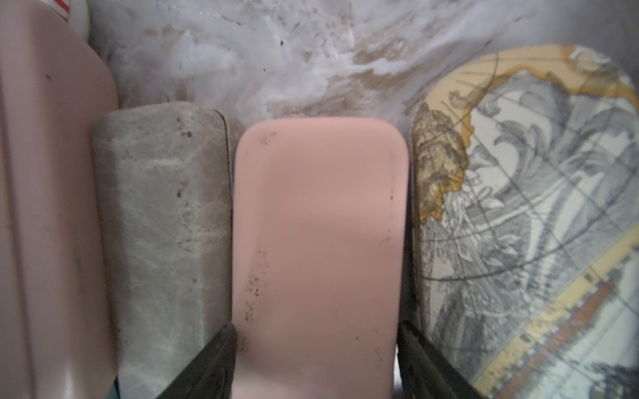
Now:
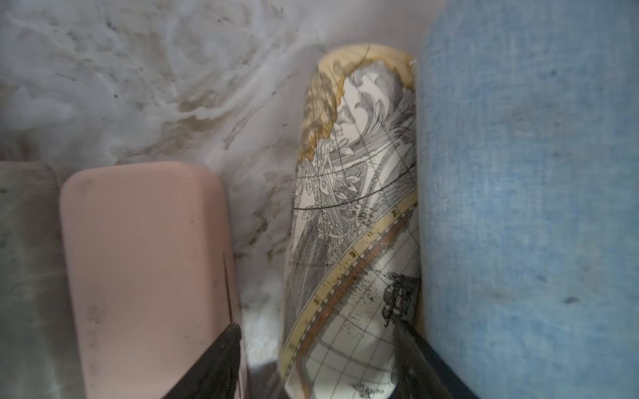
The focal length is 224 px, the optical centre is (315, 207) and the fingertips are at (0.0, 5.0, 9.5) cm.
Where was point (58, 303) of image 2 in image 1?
[218, 268]
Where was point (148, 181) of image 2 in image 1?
[342, 142]
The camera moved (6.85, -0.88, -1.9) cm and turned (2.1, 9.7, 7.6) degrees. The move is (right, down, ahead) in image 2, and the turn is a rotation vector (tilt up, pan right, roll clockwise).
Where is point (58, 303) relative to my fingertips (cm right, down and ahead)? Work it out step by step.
In image 1: (218, 268)
Lens distortion: small
With the camera's turn undone = (218, 268) rotated by (-2.1, -9.7, -7.6) degrees = (178, 299)
Parallax in x = 178 - 58 = 120 px
Pixels from centre = 178 - 315 = -137 px
Depth = (focal length * move right - pixels from centre * move ahead) / parallax = (224 * 6.85 - (-137) * (-1.9)) / 120 = (1534.4 - 260.3) / 120 = 1274.1 / 120 = 10.6 cm
Right of the camera ~ -12.2 cm
Down from the camera ~ 4.3 cm
From the fingertips = (right, down, depth) - fingertips = (-12.2, 4.3, 10.6) - (0.0, 5.0, 9.5) = (-12.2, -0.7, 1.1) cm
If I closed now, would that point be between the fingertips? no
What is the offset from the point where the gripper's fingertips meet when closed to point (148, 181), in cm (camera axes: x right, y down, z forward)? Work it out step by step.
In image 1: (342, 142)
Lens distortion: small
With the camera's turn undone = (342, 142) rotated by (-2.1, -9.7, -7.6) degrees = (296, 151)
Parallax in x = 296 - 148 = 148 px
Pixels from centre = 296 - 315 = -19 px
Depth = (focal length * move right - pixels from centre * move ahead) / parallax = (224 * 6.85 - (-19) * (-1.9)) / 148 = (1534.4 - 36.1) / 148 = 1498.3 / 148 = 10.1 cm
Right of the camera = (x - centre x) * depth / focal length = (148 - 315) * 10.1 / 224 = -7.5 cm
Down from the camera = (y - centre y) * depth / focal length = (181 - 207) * 10.1 / 224 = -1.2 cm
From the fingertips = (right, down, depth) - fingertips = (-7.5, -1.2, 10.1) - (0.0, 5.0, 9.5) = (-7.5, -6.2, 0.6) cm
If I closed now, would that point be between the fingertips? no
